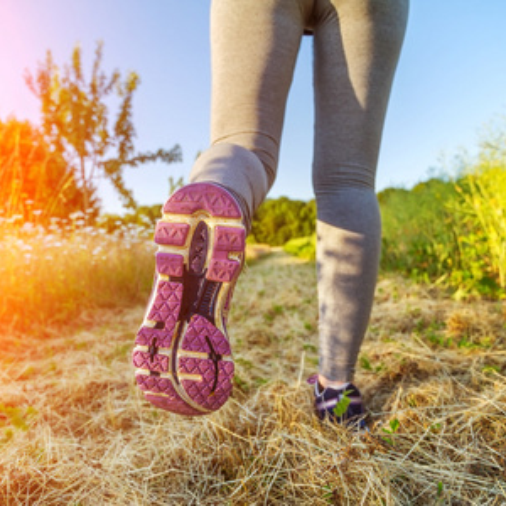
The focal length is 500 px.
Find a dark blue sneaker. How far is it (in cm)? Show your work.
Position in the image: (339, 405)
Edges: (309, 382), (366, 427)
Size in the image = sqrt((366 - 309)^2 + (427 - 382)^2) = 73 px
Real size ≈ 11.8 cm
Depth = focal length * real size / size in the image = 500 * 11.8 / 73 = 80.8 cm
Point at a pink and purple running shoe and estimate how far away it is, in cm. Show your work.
Position in the image: (191, 302)
Edges: (177, 412), (206, 183)
Size in the image = sqrt((206 - 177)^2 + (412 - 183)^2) = 231 px
Real size ≈ 26.4 cm
Depth = focal length * real size / size in the image = 500 * 26.4 / 231 = 57.1 cm
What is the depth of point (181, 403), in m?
0.581
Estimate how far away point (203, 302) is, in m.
0.583
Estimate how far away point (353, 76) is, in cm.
77.2
